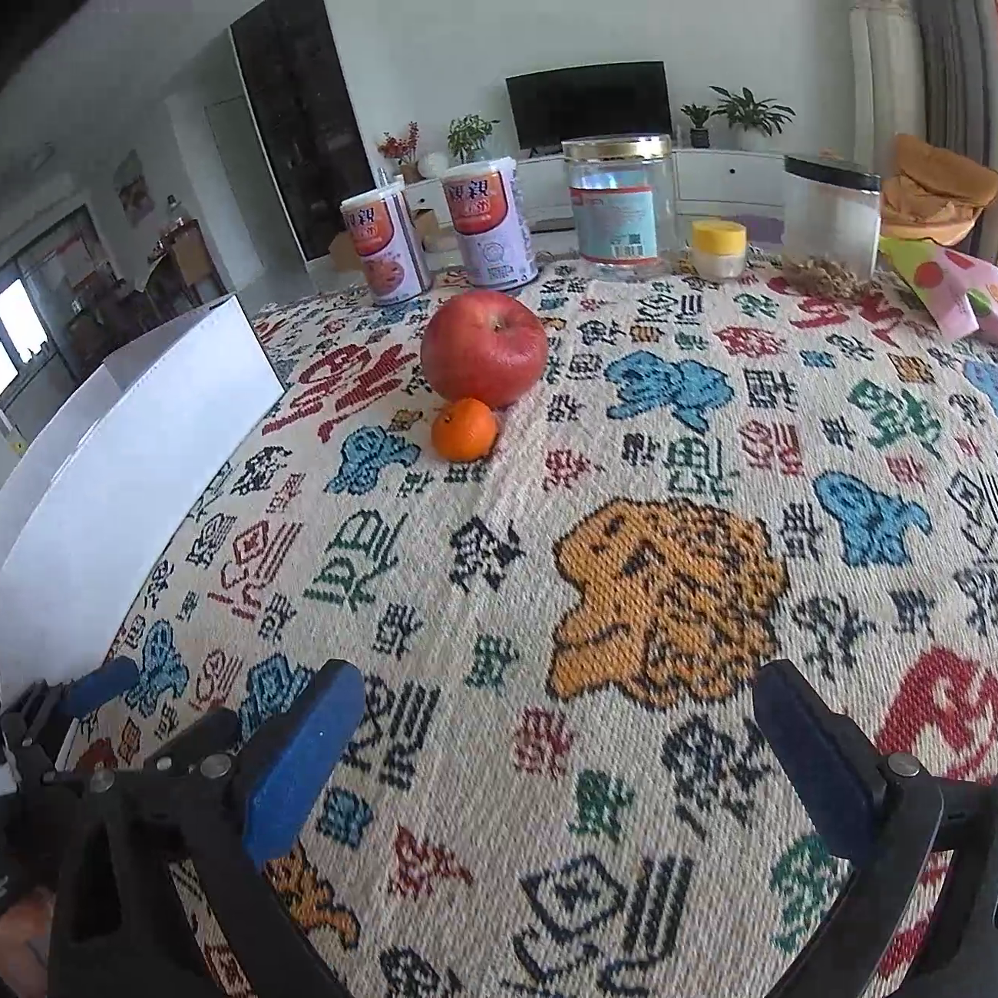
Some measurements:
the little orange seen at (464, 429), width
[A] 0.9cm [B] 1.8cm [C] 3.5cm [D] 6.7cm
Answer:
[C]
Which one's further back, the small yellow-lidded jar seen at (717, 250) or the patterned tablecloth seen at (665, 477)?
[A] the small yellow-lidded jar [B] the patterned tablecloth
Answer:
[A]
